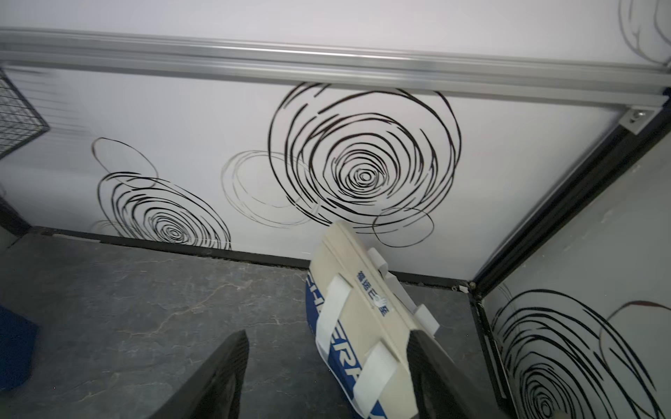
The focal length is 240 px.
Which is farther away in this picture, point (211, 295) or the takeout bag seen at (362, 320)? That would be point (211, 295).
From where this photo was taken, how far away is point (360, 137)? That's 0.371 m.
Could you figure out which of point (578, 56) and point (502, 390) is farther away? My answer is point (502, 390).
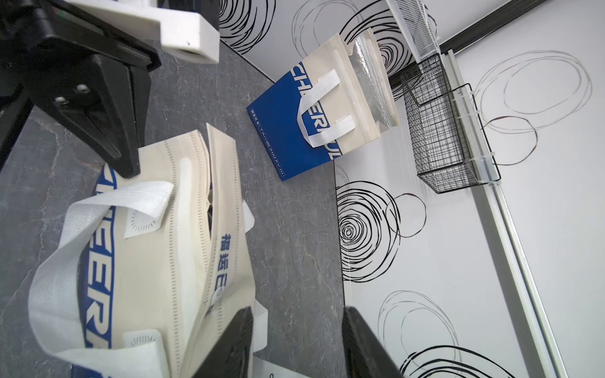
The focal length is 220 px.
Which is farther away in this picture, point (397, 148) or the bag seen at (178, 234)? That would be point (397, 148).
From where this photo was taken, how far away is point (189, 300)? That's 0.143 m.
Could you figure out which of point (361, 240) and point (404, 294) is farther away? My answer is point (361, 240).
